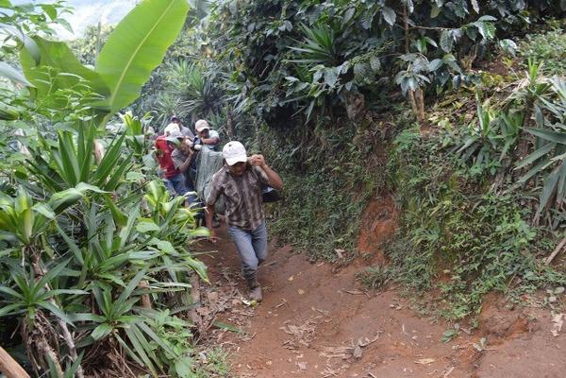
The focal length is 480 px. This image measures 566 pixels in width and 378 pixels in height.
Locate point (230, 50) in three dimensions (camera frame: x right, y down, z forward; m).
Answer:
(-0.86, -2.27, 7.82)

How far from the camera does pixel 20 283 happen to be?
2.78 m

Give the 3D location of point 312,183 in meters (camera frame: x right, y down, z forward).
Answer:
(0.43, -0.08, 6.93)

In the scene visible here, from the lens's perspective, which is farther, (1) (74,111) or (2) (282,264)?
(2) (282,264)

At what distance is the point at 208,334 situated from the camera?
4715 millimetres

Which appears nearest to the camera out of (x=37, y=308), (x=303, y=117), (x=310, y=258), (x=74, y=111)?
(x=37, y=308)

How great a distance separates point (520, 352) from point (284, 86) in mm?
4511

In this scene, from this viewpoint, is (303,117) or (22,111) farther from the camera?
(303,117)

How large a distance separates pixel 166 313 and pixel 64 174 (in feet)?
4.38

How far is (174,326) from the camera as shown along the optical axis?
13.0 ft

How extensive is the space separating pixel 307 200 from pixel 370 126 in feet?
5.05

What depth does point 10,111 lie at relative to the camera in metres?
2.73

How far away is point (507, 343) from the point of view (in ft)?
11.5

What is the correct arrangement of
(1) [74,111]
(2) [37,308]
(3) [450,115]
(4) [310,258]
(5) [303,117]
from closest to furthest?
(2) [37,308]
(1) [74,111]
(3) [450,115]
(4) [310,258]
(5) [303,117]

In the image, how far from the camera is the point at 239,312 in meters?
5.31

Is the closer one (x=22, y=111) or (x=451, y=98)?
(x=22, y=111)

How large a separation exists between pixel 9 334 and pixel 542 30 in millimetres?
6362

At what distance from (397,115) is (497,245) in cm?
213

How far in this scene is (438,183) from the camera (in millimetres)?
4680

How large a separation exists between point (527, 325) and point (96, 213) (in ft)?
11.0

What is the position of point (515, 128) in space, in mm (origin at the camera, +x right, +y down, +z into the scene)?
(2061, -531, 4227)

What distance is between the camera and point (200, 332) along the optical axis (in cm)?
461

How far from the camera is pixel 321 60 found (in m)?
6.03
